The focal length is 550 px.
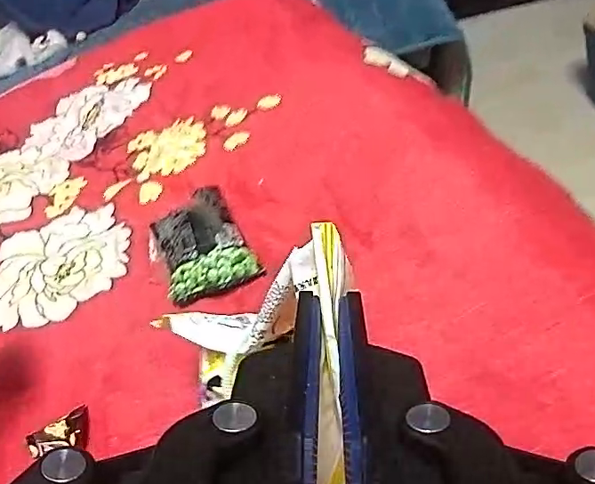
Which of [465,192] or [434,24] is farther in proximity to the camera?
[434,24]

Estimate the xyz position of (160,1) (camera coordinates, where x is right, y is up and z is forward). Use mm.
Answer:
(-367, 617, 1295)

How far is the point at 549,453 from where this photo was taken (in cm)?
16.7

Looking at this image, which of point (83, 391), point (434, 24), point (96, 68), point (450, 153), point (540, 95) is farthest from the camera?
point (540, 95)

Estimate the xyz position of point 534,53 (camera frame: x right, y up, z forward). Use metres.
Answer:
(0.733, 0.570, 1.504)

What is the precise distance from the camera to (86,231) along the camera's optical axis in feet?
1.183

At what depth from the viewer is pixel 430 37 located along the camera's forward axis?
0.903 metres

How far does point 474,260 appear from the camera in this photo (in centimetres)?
24.2

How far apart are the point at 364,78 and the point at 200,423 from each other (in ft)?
1.157

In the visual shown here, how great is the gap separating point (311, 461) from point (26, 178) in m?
0.429

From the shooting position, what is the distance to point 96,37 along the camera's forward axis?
123.3 cm

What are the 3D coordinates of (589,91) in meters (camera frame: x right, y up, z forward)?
(0.782, 0.388, 1.272)

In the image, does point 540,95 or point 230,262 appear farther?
point 540,95

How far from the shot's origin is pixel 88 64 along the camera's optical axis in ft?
2.053

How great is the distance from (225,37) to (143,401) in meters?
0.419

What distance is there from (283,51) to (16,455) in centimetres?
39.4

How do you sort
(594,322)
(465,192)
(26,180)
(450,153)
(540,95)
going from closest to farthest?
(594,322) → (465,192) → (450,153) → (26,180) → (540,95)

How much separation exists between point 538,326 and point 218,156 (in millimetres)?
248

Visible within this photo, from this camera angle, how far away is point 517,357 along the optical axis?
19.9 cm

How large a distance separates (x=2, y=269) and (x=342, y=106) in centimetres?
26.7

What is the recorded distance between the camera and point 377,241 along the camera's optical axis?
27.3 cm

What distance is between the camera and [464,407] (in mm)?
190
